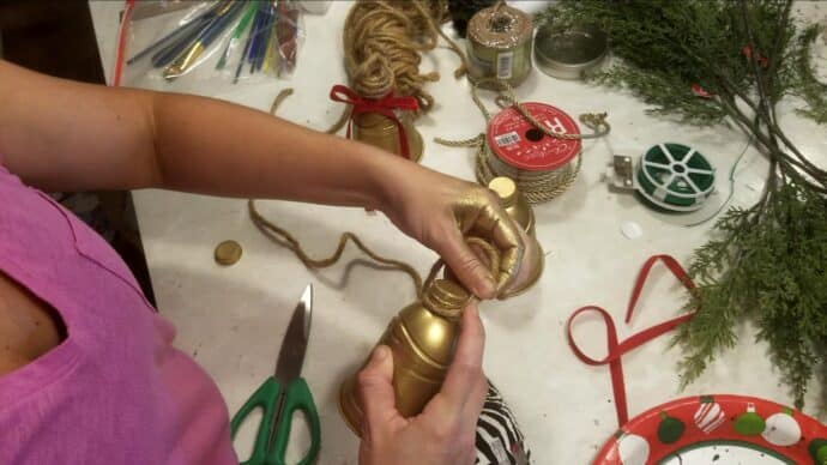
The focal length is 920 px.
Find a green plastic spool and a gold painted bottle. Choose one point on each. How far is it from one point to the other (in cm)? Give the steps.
Green plastic spool: at (675, 177), depth ≈ 79.5 cm
Gold painted bottle: at (416, 350), depth ≈ 62.2 cm
Gap in the image plane ≈ 25.7 cm
Depth gap = 79.5 - 62.2 = 17.3 cm
Total distance = sqrt(gap in the image plane^2 + depth gap^2) = sqrt(25.7^2 + 17.3^2) = 31.0 cm
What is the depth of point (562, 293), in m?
0.76
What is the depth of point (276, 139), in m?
0.68
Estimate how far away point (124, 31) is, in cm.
94.1
